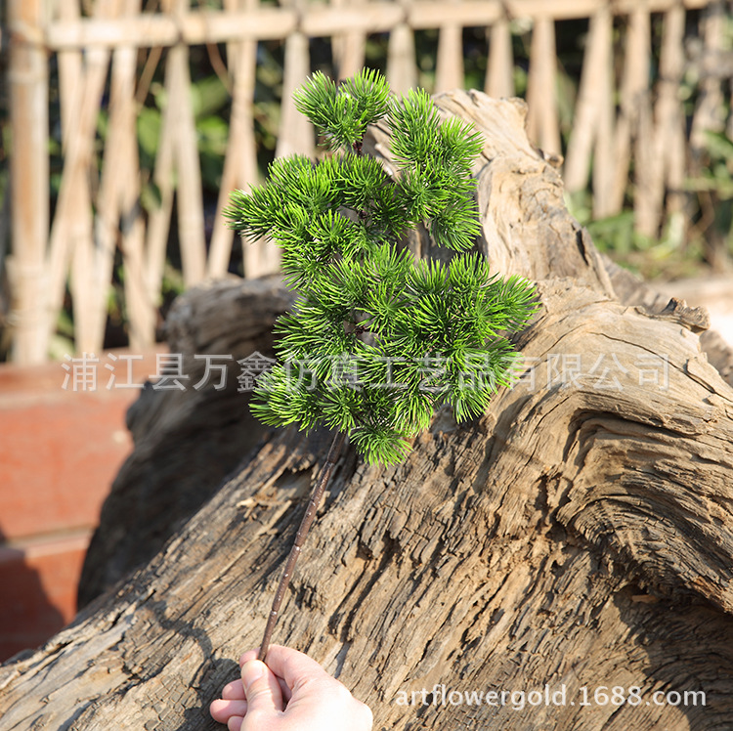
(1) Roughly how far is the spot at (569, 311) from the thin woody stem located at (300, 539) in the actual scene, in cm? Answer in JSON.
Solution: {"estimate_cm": 23.3}
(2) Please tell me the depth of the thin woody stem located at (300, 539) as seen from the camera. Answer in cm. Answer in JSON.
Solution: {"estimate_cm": 73.0}
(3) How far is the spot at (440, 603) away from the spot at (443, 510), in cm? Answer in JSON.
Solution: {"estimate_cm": 6.2}
